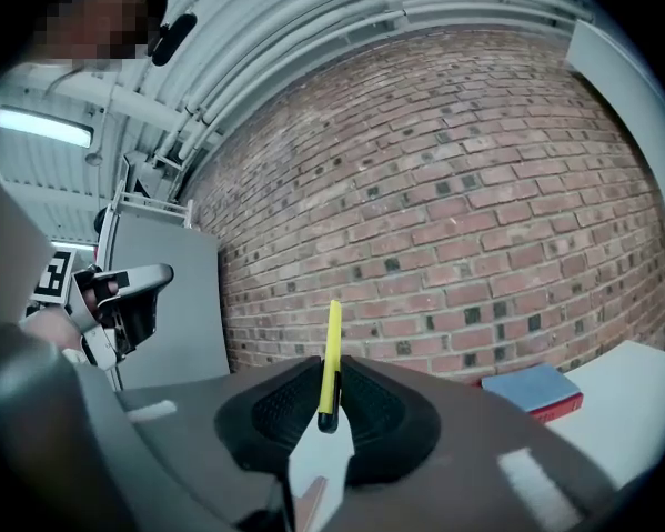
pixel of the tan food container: No tan food container in this image
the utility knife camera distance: 116 millimeters
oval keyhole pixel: Oval keyhole not visible
